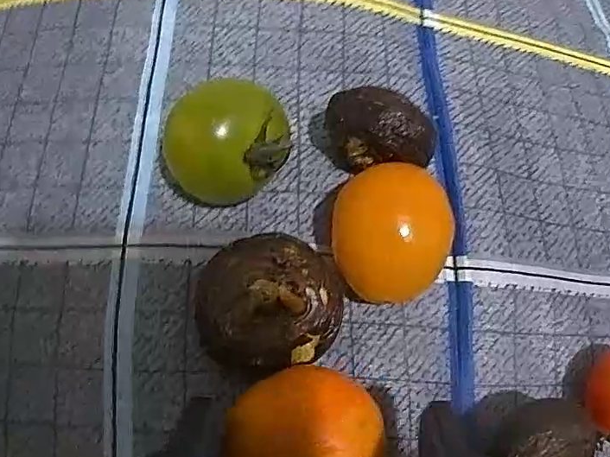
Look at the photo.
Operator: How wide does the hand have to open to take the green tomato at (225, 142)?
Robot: 0.037 m
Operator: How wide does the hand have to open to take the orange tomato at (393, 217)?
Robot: 0.033 m
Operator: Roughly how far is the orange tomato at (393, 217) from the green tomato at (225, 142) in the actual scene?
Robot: 0.048 m
